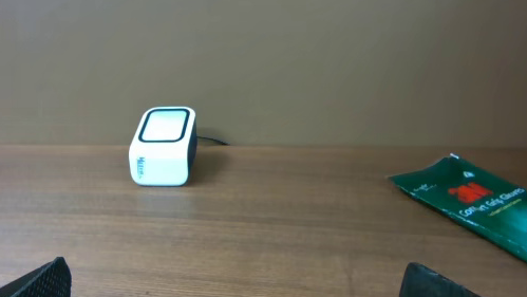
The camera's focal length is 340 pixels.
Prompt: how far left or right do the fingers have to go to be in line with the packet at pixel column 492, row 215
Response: right by 30.2 centimeters

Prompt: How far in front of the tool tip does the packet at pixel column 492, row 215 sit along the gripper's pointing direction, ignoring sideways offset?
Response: 26.5 centimeters

